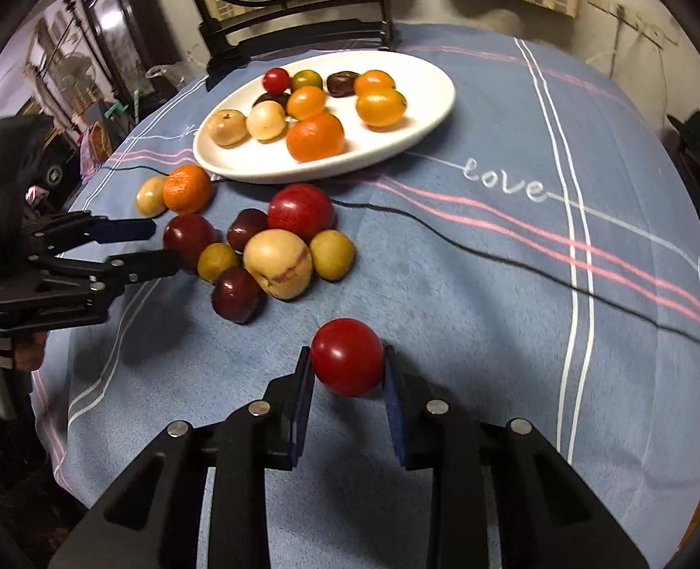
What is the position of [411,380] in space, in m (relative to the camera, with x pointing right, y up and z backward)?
(0.021, -0.033, -0.091)

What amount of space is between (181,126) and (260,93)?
15.9 centimetres

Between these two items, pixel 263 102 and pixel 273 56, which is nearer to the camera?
pixel 263 102

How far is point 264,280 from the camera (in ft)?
0.496

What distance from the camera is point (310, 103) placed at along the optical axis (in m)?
0.216

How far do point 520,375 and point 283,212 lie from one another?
15.5 centimetres

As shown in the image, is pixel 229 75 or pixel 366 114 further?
pixel 229 75

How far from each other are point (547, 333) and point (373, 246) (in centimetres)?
11.2

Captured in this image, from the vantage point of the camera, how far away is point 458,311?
0.135m

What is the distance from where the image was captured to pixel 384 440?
11.7 cm

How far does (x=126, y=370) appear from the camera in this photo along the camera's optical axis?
15.8 centimetres

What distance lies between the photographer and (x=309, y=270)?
150 mm

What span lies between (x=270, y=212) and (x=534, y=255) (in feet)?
0.529

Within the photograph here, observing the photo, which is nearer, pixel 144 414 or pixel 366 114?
pixel 144 414

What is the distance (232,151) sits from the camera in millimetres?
235

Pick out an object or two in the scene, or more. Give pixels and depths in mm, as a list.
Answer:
- red tomato (347, 358): 100 mm
- table (490, 305): 135 mm

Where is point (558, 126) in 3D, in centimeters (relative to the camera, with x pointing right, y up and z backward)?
(20.5, 15.5, -18.5)

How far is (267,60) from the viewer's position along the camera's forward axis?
393 millimetres
